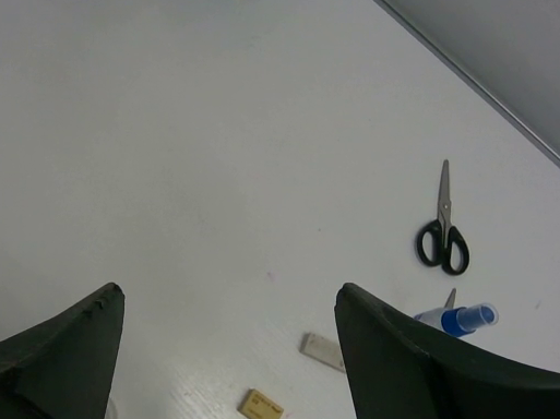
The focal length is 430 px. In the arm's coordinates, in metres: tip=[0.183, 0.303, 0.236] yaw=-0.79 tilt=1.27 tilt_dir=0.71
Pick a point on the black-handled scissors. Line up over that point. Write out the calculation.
Black-handled scissors: at (445, 237)
Spot straight below the gripper: (168, 369)
Offset right in the picture ≈ 0.308 m
Offset up in the picture ≈ 0.148 m
Picture right, in the arm's axes = (cos(yaw), sin(yaw)) = (cos(-0.79), sin(-0.79)) = (0.704, -0.710)
Picture up, in the arm's axes = (-sin(yaw), cos(yaw)) = (0.710, 0.704)
Move = offset right × picture right + offset up × picture up = 0.308 × (0.704, -0.710) + 0.148 × (0.710, 0.704) = (0.322, -0.114) m
Goal = tip + move = (0.183, 0.303) + (0.322, -0.114) = (0.505, 0.189) m
Distance to move = √(0.322² + (-0.114)²) = 0.342 m
Lined up to begin with (within 0.02 m)? 0.342 ≥ 0.02, so no
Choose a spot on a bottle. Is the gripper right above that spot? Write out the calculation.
Bottle: at (459, 322)
Spot straight below the gripper: (168, 369)
Offset right in the picture ≈ 0.218 m
Offset up in the picture ≈ 0.028 m
Picture right, in the arm's axes = (cos(yaw), sin(yaw)) = (cos(-0.79), sin(-0.79)) = (0.704, -0.710)
Picture up, in the arm's axes = (-sin(yaw), cos(yaw)) = (0.710, 0.704)
Move = offset right × picture right + offset up × picture up = 0.218 × (0.704, -0.710) + 0.028 × (0.710, 0.704) = (0.173, -0.135) m
Goal = tip + move = (0.183, 0.303) + (0.173, -0.135) = (0.356, 0.168) m
Distance to move = √(0.173² + (-0.135)²) = 0.219 m
Lined up (within 0.02 m)? 0.219 ≥ 0.02, so no
